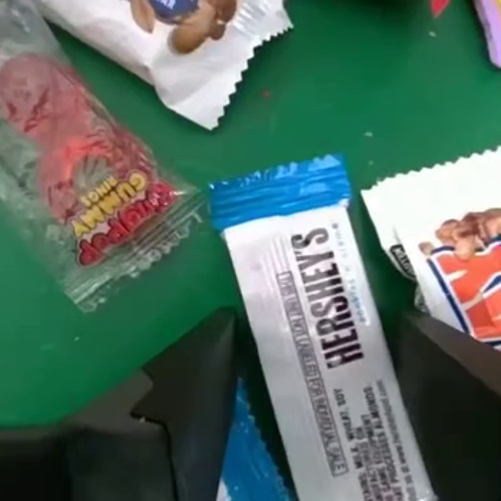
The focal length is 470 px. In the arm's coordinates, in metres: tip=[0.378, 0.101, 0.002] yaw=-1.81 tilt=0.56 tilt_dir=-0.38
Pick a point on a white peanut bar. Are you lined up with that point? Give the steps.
White peanut bar: at (497, 279)
Where the gripper would land: (311, 335)
Gap right in the image ≈ 0.037 m
Gap up in the image ≈ 0.011 m
Image right, in the arm's axes = (cos(yaw), sin(yaw)) = (cos(-1.81), sin(-1.81)) = (-0.237, -0.972)
Image up, in the arm's axes = (-sin(yaw), cos(yaw)) = (0.972, -0.237)
Move = gap right × image right + gap up × image up = 0.037 × (-0.237, -0.972) + 0.011 × (0.972, -0.237) = (0.002, -0.039) m
New position = tip + move = (0.378, 0.101) + (0.002, -0.039) = (0.380, 0.062) m
Distance to move = √(0.002² + (-0.039)²) = 0.039 m
Lined up (within 0.02 m)? 0.039 ≥ 0.02, so no
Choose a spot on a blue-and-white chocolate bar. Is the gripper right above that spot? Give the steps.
Blue-and-white chocolate bar: at (327, 357)
Where the gripper would land: (311, 335)
Gap right in the image ≈ 0.002 m
Gap up in the image ≈ -0.005 m
Image right, in the arm's axes = (cos(yaw), sin(yaw)) = (cos(-1.81), sin(-1.81)) = (-0.237, -0.972)
Image up, in the arm's axes = (-sin(yaw), cos(yaw)) = (0.972, -0.237)
Move = gap right × image right + gap up × image up = 0.002 × (-0.237, -0.972) + (-0.005) × (0.972, -0.237) = (-0.005, -0.001) m
New position = tip + move = (0.378, 0.101) + (-0.005, -0.001) = (0.373, 0.100) m
Distance to move = √((-0.005)² + (-0.001)²) = 0.005 m
Lined up (within 0.02 m)? 0.005 < 0.02, so yes
